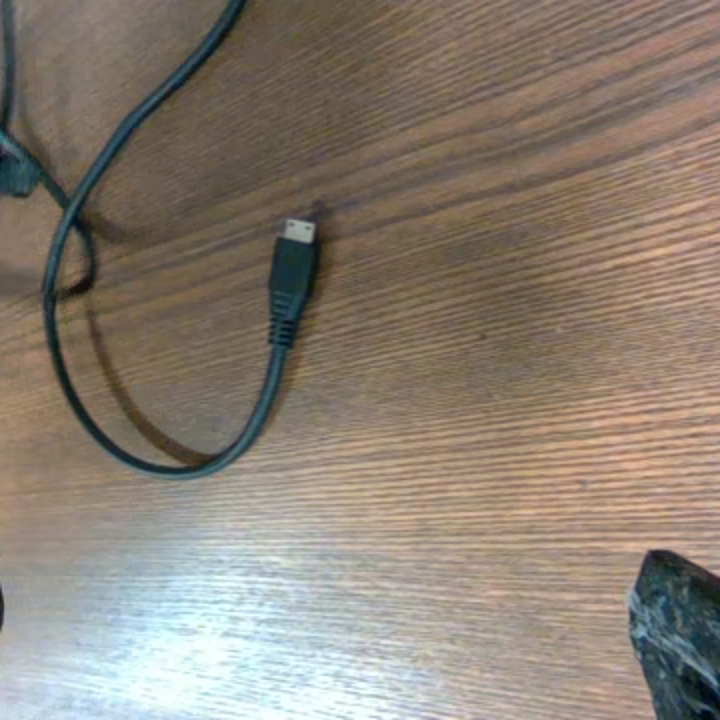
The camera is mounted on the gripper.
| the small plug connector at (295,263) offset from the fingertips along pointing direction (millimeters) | 148 |
